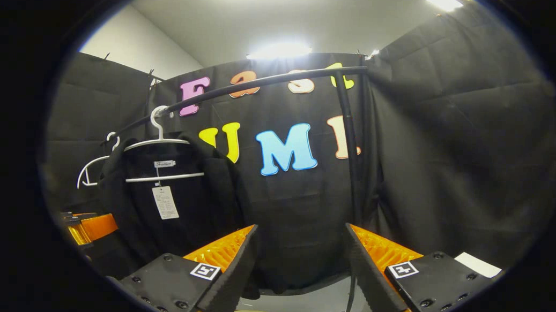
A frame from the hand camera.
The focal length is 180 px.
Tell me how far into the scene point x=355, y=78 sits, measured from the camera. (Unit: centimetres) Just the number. 98.7
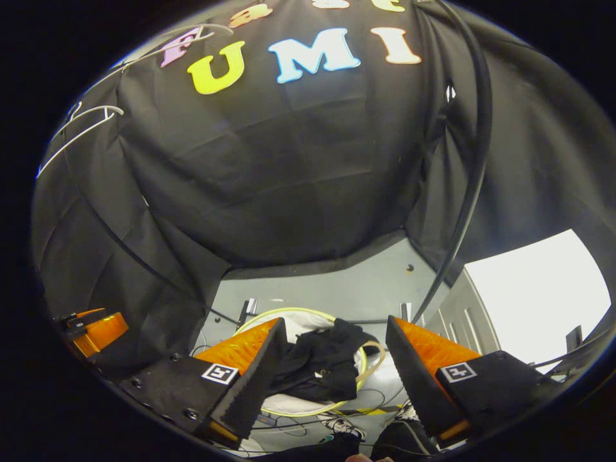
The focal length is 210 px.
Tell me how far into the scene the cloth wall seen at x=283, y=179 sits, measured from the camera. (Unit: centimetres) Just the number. 83.2
